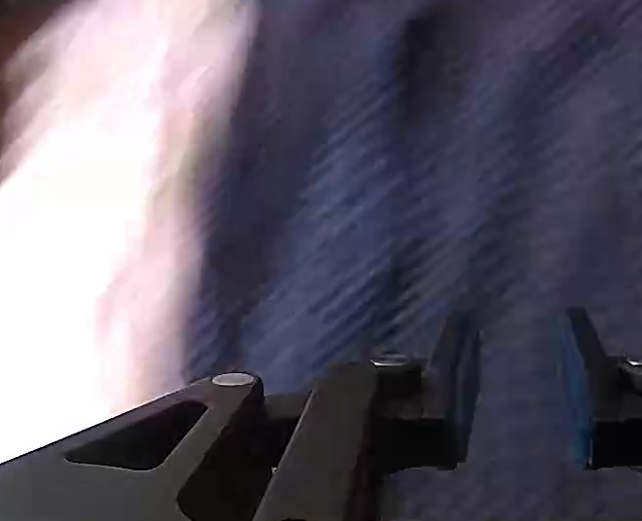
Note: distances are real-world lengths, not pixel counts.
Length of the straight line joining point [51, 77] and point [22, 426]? 41.4 centimetres
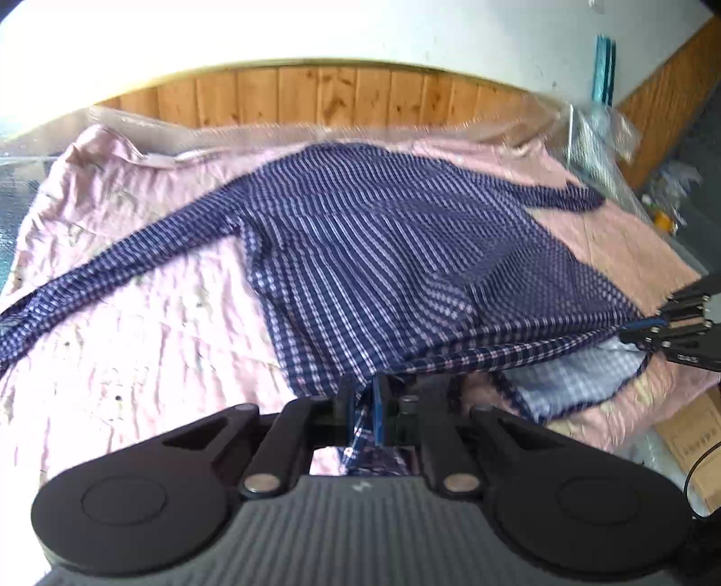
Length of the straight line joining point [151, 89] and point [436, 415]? 78.5 centimetres
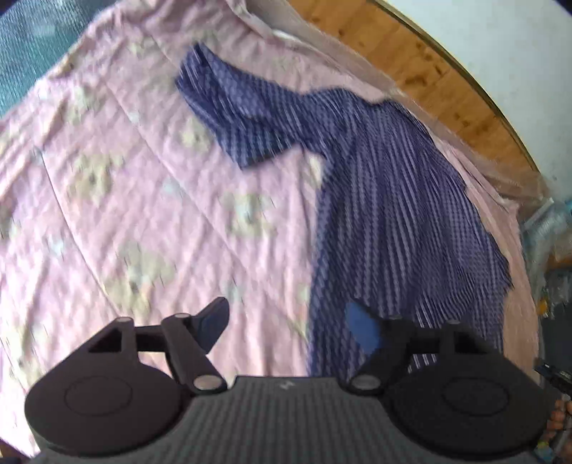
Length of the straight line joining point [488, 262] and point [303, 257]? 46.9 centimetres
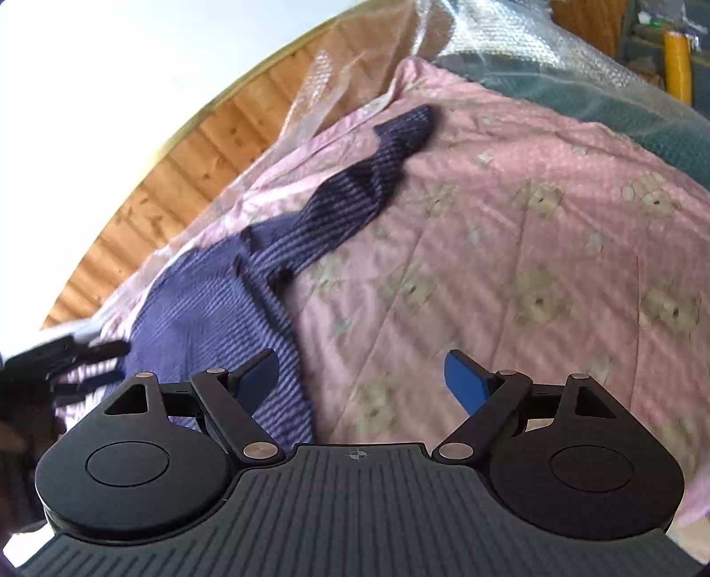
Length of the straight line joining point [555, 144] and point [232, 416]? 51.9 centimetres
